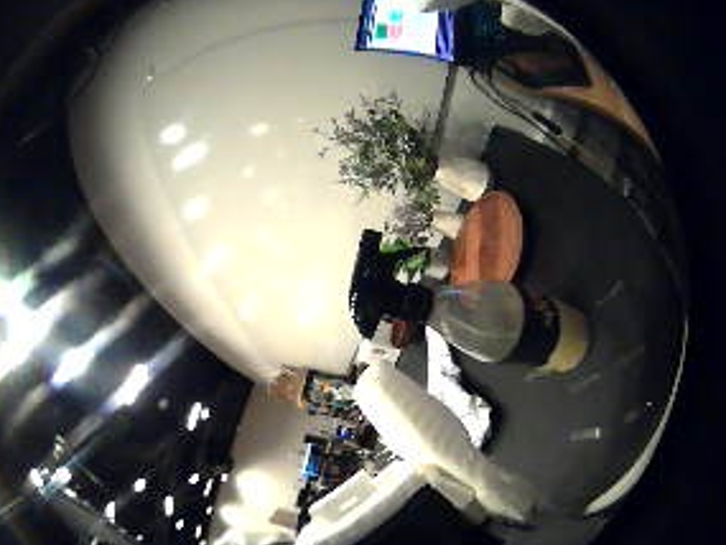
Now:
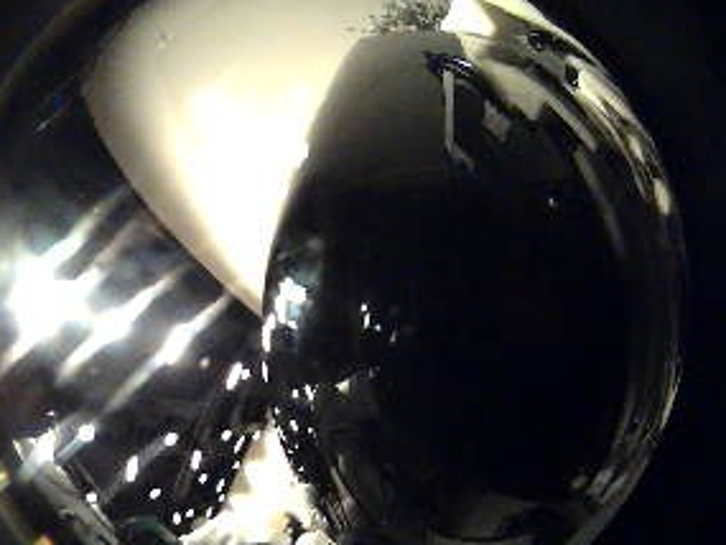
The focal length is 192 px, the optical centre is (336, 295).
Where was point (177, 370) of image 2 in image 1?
[135, 413]
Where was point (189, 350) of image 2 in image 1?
[147, 391]
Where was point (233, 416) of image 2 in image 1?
[197, 458]
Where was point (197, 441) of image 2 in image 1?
[166, 487]
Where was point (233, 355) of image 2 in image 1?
[191, 395]
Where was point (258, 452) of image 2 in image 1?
[229, 495]
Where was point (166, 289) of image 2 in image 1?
[123, 330]
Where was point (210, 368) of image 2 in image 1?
[168, 408]
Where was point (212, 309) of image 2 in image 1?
[171, 349]
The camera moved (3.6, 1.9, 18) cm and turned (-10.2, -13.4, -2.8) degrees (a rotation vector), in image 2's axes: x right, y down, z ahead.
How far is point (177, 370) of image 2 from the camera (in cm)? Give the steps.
Same point in image 1: (135, 413)
Lens distortion: too large to triangulate
Depth by eye ≈ 271.3 cm
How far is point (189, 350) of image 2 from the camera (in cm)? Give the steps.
Same point in image 1: (147, 391)
Lens distortion: too large to triangulate
Depth by eye ≈ 300.2 cm
